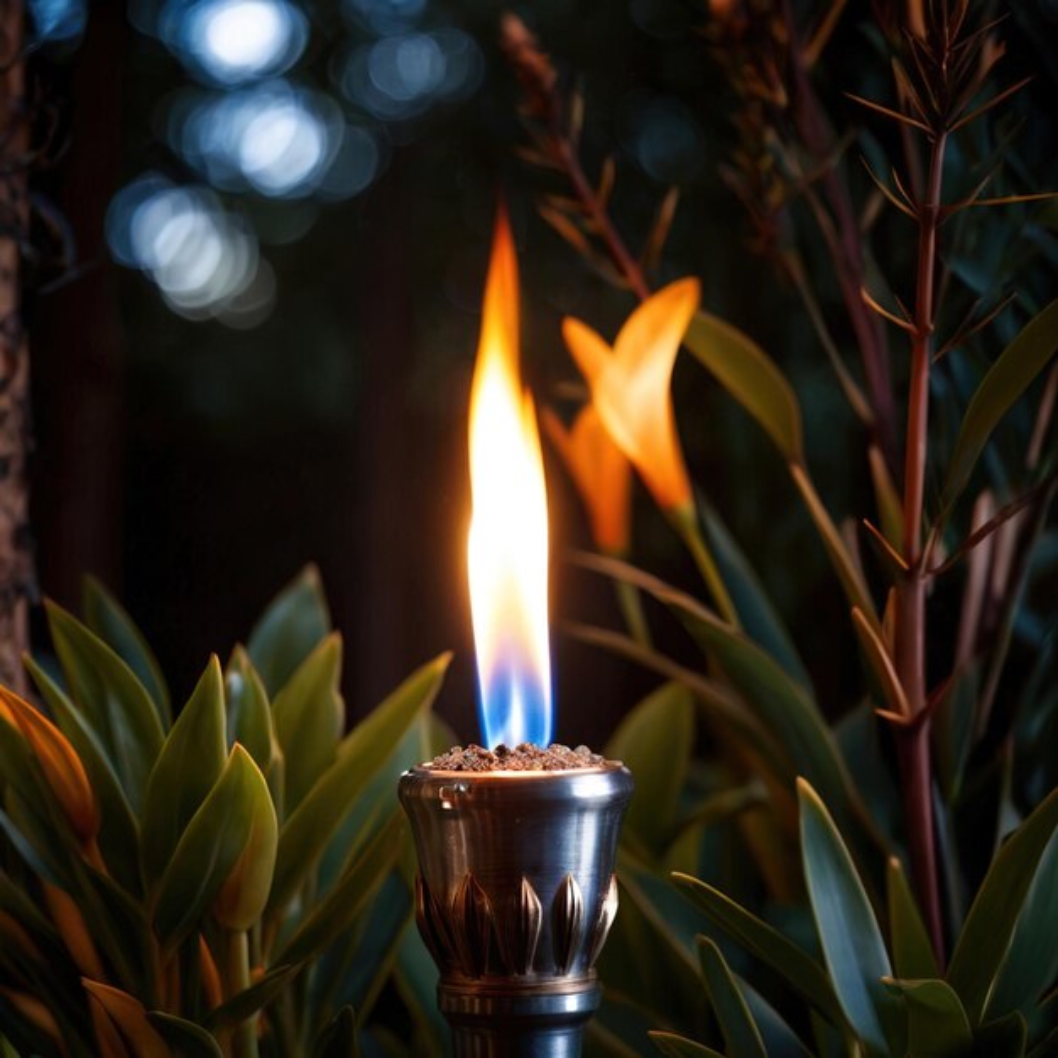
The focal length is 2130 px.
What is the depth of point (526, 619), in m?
0.936
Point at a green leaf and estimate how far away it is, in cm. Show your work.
Location: (845, 928)
Endpoints: (801, 779), (886, 1053)
Size in the image = √((886 − 801)² + (1053 − 779)²) = 287 px
Real size ≈ 13.5 cm
Depth = focal length × real size / size in the image = 2130 × 13.5 / 287 = 100.2 cm
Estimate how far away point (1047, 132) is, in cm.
135.7
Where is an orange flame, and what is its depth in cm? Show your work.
Location: (507, 521)
Endpoints: (502, 212), (512, 744)
Size in the image = √((512 − 502)² + (744 − 212)²) = 532 px
Real size ≈ 24.1 cm
Depth = focal length × real size / size in the image = 2130 × 24.1 / 532 = 96.5 cm
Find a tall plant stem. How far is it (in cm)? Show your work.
Location: (915, 572)
Endpoints: (935, 950), (942, 132)
Size in the image = √((942 − 935)² + (950 − 132)²) = 818 px
Real size ≈ 39.6 cm
Depth = focal length × real size / size in the image = 2130 × 39.6 / 818 = 103.1 cm
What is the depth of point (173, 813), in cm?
102.5
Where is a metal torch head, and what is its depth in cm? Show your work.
Location: (518, 896)
Endpoints: (514, 771), (514, 1052)
Size in the image = 1052 − 771 = 281 px
Real size ≈ 11.0 cm
Depth = focal length × real size / size in the image = 2130 × 11.0 / 281 = 83.4 cm
